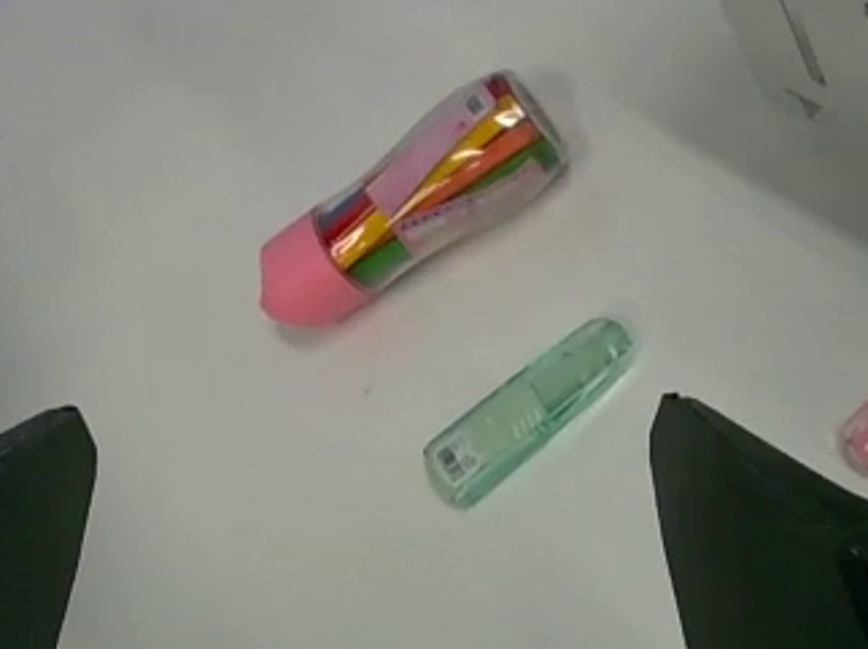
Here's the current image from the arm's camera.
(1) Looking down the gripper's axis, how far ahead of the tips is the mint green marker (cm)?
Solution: 11.5 centimetres
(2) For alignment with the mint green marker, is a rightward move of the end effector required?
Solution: Yes
